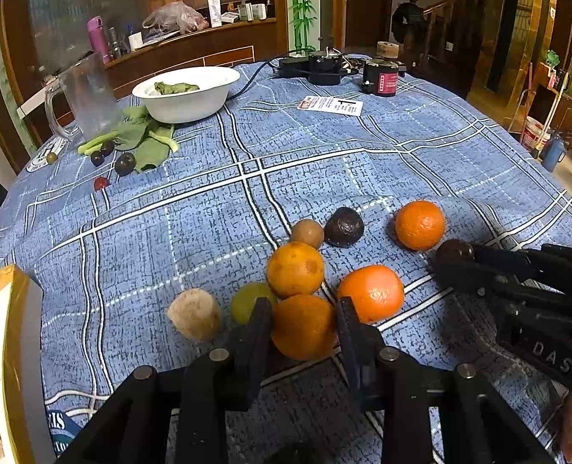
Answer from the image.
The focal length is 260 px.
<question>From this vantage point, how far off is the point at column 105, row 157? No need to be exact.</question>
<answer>That's 11 inches.</answer>
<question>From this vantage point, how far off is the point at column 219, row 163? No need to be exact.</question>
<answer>That's 9 inches.</answer>
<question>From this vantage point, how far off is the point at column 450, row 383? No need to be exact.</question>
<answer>That's 2 inches.</answer>
